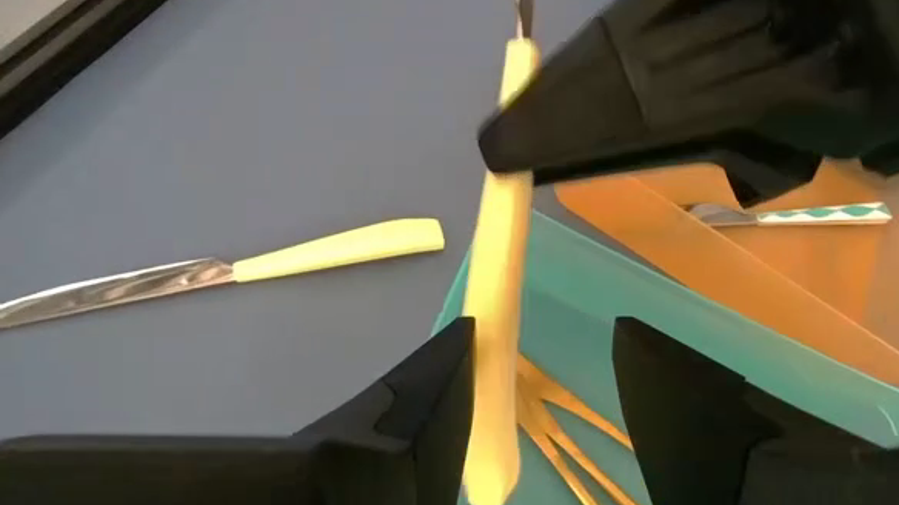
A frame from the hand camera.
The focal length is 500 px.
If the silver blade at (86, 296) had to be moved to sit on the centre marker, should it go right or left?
right
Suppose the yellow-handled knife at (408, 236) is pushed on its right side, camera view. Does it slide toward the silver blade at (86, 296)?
yes
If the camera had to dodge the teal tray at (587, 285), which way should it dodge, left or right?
left
